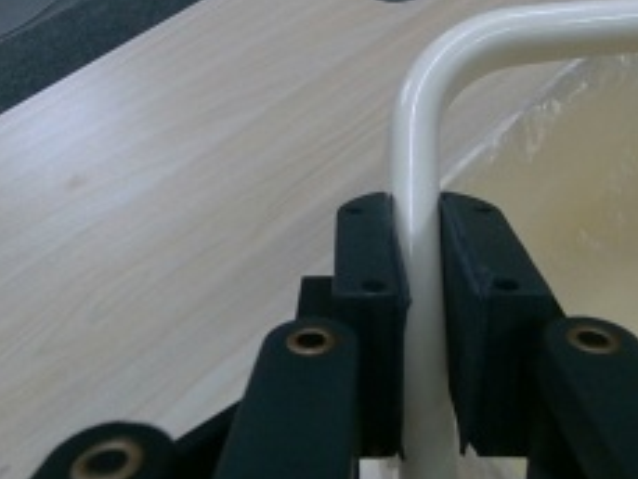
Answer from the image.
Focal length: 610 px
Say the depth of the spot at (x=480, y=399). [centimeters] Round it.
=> 8 cm
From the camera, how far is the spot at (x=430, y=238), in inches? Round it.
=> 4 in
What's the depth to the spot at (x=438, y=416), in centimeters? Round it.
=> 9 cm
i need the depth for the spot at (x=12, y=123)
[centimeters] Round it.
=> 38 cm
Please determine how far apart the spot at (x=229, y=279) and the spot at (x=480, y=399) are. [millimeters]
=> 241 mm
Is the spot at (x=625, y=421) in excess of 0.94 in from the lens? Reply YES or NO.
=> YES
